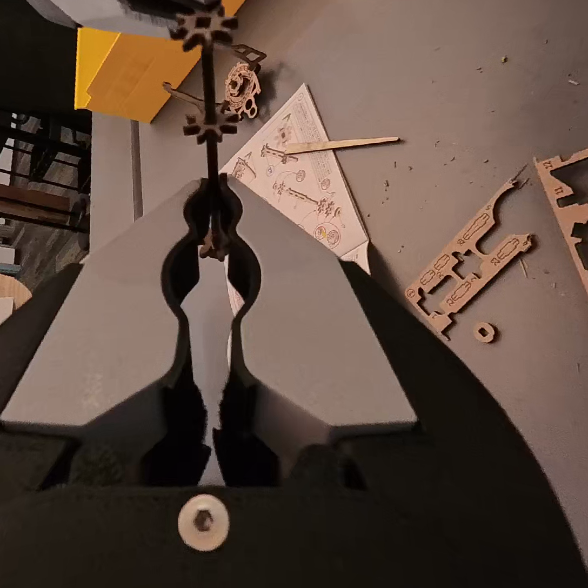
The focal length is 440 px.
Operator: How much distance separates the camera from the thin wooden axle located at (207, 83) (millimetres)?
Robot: 102mm
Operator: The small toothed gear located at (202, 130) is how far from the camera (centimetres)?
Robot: 10.9cm
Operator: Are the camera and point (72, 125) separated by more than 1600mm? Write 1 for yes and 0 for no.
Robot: 1
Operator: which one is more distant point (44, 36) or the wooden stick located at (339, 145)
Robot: point (44, 36)
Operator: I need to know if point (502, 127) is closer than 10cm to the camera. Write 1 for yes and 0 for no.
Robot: 0
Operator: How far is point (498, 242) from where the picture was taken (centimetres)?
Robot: 24.4cm
